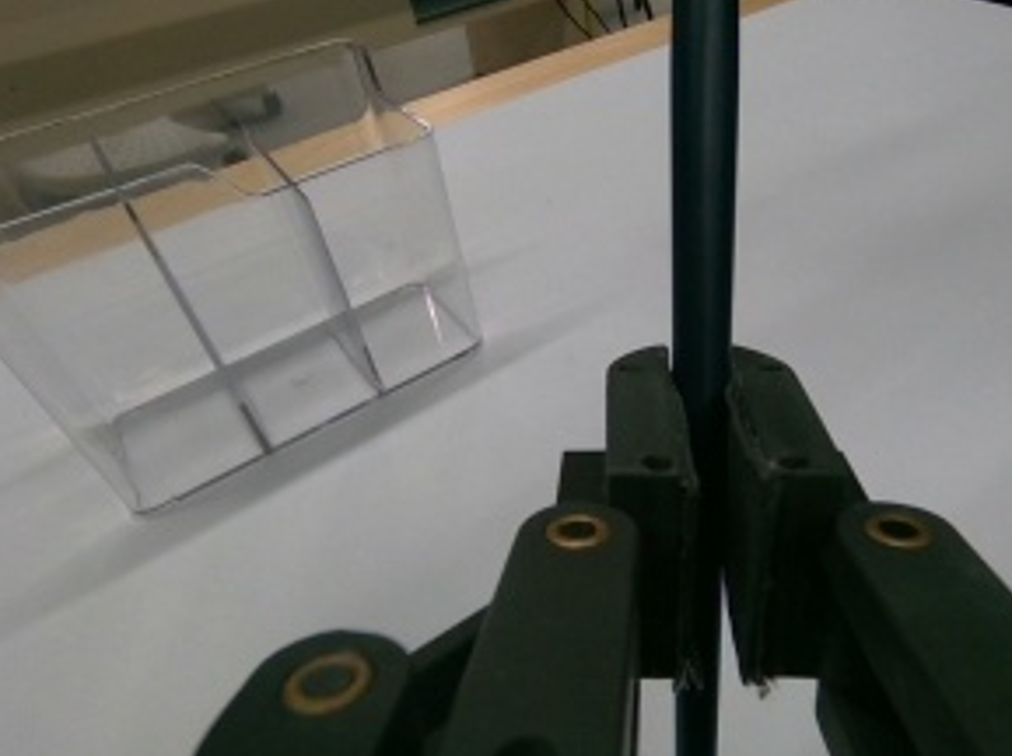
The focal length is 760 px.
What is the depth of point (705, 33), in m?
0.079
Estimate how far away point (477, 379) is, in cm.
27.3
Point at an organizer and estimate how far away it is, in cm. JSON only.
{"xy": [187, 246], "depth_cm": 20.2}
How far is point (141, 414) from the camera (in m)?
0.219
